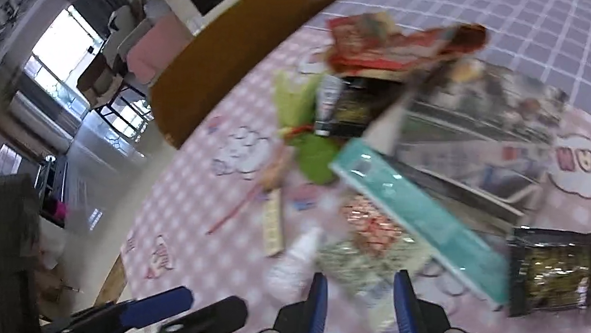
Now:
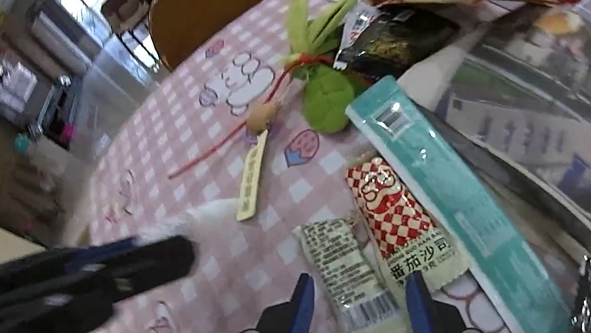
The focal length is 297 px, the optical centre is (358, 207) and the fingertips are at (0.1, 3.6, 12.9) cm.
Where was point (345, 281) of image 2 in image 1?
[354, 277]
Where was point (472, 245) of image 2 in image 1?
[431, 239]
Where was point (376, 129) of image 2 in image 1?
[353, 175]
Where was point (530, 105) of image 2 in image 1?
[452, 138]
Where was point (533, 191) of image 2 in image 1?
[464, 194]
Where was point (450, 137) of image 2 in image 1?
[404, 171]
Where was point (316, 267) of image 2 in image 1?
[332, 273]
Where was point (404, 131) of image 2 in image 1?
[373, 173]
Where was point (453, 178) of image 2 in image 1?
[410, 198]
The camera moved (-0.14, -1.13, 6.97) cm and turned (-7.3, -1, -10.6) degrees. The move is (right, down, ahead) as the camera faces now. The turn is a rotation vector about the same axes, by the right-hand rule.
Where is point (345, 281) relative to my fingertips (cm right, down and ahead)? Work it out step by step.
Same point in image 1: (354, 277)
Lens distortion: small
Corrected for the turn = (354, 277) rotated by (7.3, 1, 10.6) degrees = (350, 237)
Shift in y = 237 − 281 = -44 px
Pixels from centre = 237 − 207 = 30 px
Depth = (focal length × move down − pixels from centre × move ahead) / shift = (297 × (-1.13) − 30 × 6.97) / (-44) = (-335.61 − 209.1) / (-44) = -544.71 / (-44) = 12.4 cm
Right of the camera = (x − centre x) × depth / focal length = (345 − 358) × 12.4 / 297 = -0.5 cm
Down from the camera = (y − centre y) × depth / focal length = (281 − 207) × 12.4 / 297 = 3.1 cm
Offset = (right, down, depth) − fingertips = (-0.5, 3.1, 12.4) − (0.1, 3.6, 12.9) = (-0.6, -0.5, -0.5) cm
Is that point where the fingertips would close? yes
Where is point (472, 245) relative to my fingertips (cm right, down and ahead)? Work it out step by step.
Same point in image 1: (431, 239)
Lens distortion: too large to triangulate
Estimated depth ≈ 12.7 cm
Right of the camera ≈ 5.2 cm
Down from the camera ≈ 1.8 cm
Offset = (right, down, depth) − fingertips = (5.2, 1.8, 12.7) − (0.1, 3.6, 12.9) = (5.1, -1.8, -0.2) cm
Is that point where the fingertips would close? no
